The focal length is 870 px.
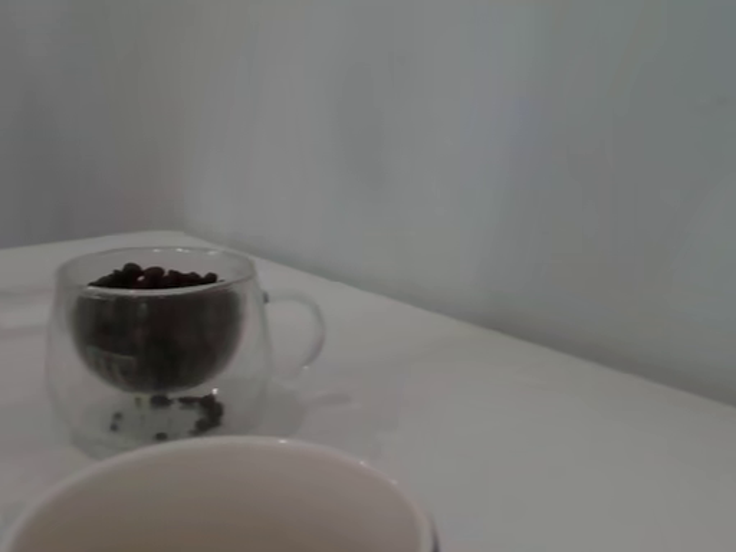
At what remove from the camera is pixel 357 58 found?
0.592 m

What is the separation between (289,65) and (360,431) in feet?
1.071

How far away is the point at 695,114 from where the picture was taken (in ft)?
1.463

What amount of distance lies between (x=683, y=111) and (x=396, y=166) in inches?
8.03

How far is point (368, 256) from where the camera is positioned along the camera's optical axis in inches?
24.93

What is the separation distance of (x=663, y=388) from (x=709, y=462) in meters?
0.080

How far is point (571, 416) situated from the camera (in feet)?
1.440

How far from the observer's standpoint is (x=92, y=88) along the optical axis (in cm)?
83.5

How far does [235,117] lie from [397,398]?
33.6 centimetres

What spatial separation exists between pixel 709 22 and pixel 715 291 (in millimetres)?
138

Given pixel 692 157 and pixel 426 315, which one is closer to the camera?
pixel 692 157

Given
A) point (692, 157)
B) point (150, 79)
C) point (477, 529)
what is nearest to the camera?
point (477, 529)

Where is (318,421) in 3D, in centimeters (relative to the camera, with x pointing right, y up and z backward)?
(-2.4, -7.2, -42.9)

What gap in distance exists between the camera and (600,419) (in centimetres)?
43.6

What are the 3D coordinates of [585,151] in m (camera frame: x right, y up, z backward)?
(0.124, 0.071, -0.493)

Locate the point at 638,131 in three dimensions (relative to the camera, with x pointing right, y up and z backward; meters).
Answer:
(0.146, 0.078, -0.469)

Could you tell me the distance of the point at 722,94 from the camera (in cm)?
43.5

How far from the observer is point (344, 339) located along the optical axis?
53.9 cm

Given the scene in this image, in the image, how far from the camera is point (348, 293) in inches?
24.53

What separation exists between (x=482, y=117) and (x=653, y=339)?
0.551 ft

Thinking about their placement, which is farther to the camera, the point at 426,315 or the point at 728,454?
the point at 426,315

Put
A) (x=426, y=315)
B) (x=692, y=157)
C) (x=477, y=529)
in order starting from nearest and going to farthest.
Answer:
(x=477, y=529)
(x=692, y=157)
(x=426, y=315)

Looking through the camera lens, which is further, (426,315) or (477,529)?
(426,315)
